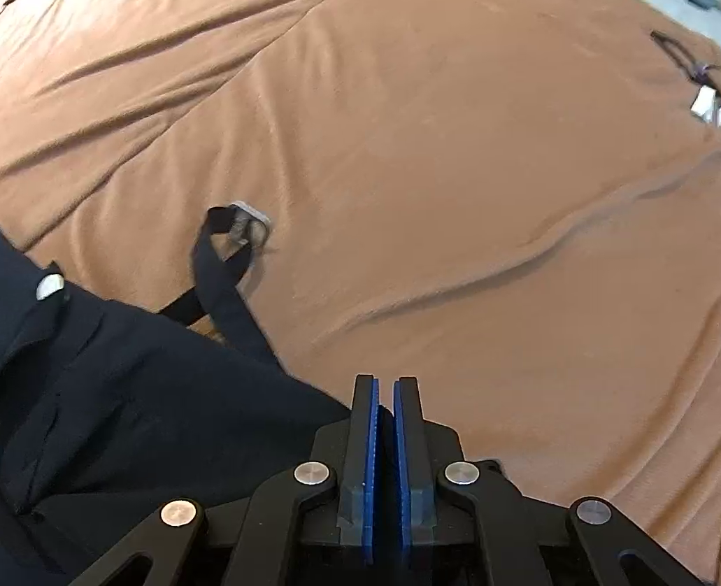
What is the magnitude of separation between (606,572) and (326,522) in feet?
0.16

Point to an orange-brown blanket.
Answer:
[459,89]

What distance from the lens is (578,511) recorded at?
0.07 m

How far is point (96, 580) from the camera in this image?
5.0 cm

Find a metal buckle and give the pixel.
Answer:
(243,222)

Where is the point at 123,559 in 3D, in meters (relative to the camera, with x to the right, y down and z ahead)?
(-0.039, 0.043, 0.056)

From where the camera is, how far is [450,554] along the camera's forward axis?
6.7 cm

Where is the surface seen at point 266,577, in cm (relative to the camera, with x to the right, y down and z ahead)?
(-1.4, 4.1, 5.5)

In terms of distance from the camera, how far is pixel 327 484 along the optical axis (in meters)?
0.08

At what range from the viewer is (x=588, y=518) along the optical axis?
6.3cm

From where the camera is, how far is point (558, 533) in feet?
0.21

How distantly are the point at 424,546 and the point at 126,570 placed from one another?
0.05 meters

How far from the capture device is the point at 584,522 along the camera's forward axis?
0.206ft

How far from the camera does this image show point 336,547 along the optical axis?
0.219 ft

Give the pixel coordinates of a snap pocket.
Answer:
(52, 288)
